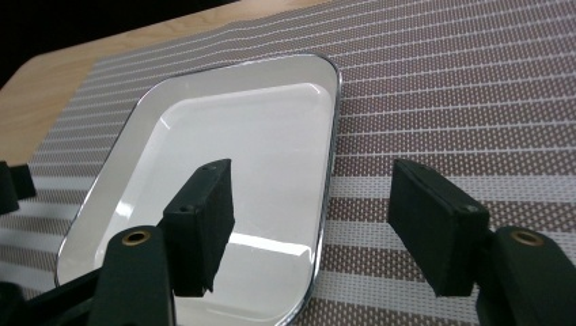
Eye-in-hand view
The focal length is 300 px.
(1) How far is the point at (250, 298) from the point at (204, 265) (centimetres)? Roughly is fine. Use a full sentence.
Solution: The segment joining the point at (250, 298) and the point at (204, 265) has a length of 7 centimetres.
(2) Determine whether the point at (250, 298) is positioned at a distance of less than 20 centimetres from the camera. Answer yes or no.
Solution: yes
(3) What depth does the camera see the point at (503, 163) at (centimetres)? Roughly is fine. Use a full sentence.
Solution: The point at (503, 163) sits 12 centimetres from the camera.
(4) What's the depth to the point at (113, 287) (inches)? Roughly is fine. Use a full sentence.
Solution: From where the picture was taken, the point at (113, 287) is about 2 inches away.
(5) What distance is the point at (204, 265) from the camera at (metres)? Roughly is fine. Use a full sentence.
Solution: The point at (204, 265) appears at a camera distance of 0.07 metres.
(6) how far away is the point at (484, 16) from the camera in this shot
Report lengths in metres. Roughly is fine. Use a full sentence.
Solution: The camera sees the point at (484, 16) at a depth of 0.16 metres.
